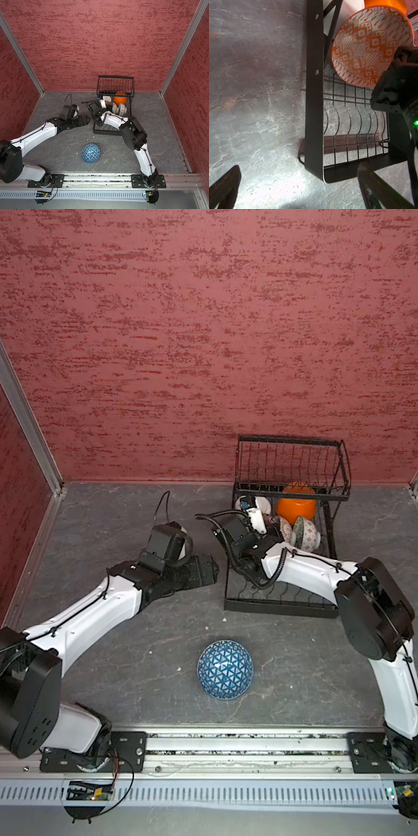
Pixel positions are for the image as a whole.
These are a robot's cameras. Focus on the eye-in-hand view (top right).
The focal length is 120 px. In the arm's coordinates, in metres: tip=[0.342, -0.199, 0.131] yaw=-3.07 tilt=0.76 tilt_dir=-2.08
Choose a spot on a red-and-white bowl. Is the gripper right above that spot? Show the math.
Red-and-white bowl: at (368, 47)
Spot straight below the gripper: (264, 146)
Error right in the image ≈ 0.175 m
Error up in the image ≈ 0.172 m
Image right, in the arm's axes = (cos(yaw), sin(yaw)) = (cos(-3.07), sin(-3.07)) = (-0.997, -0.072)
Image up, in the arm's axes = (-sin(yaw), cos(yaw)) = (0.072, -0.997)
Move = error right · image right + error up · image up = 0.175 · (-0.997, -0.072) + 0.172 · (0.072, -0.997) = (-0.162, -0.184) m
Target = tip + move = (0.342, -0.199) + (-0.162, -0.184) = (0.180, -0.383) m
Length of the move = √((-0.162)² + (-0.184)²) = 0.245 m
Lined up (within 0.02 m)? 0.245 ≥ 0.02, so no
